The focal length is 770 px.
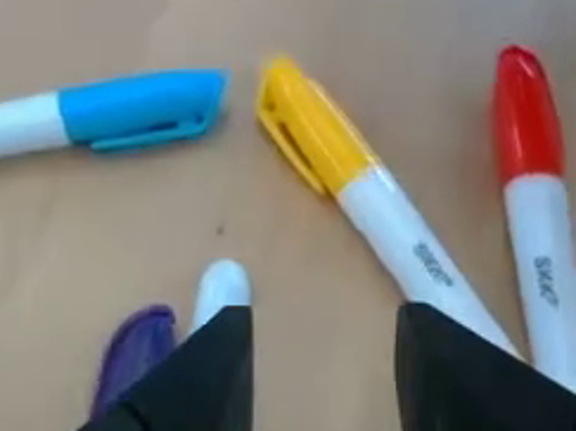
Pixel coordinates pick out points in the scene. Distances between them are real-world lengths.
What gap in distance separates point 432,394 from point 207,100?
10.4 cm

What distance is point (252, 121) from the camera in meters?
0.180

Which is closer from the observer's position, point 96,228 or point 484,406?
point 484,406

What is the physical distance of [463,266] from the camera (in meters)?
0.163

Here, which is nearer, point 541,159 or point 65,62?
point 541,159

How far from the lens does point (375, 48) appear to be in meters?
0.195

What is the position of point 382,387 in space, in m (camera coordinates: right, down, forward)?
(0.018, 0.033, 0.148)

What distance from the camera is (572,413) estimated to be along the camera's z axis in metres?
0.074

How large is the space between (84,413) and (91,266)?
0.031m

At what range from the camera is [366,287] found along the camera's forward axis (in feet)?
0.520

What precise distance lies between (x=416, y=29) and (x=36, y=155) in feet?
0.328

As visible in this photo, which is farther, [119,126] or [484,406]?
[119,126]

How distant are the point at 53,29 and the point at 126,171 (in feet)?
0.165

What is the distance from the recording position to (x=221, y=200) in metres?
0.168

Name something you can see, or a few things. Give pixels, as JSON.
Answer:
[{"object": "purple marker", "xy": [138, 351]}]

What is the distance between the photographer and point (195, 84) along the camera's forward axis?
17.2 centimetres

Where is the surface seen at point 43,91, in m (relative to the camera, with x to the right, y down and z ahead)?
(-0.059, -0.030, 0.181)

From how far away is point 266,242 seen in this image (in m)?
0.163
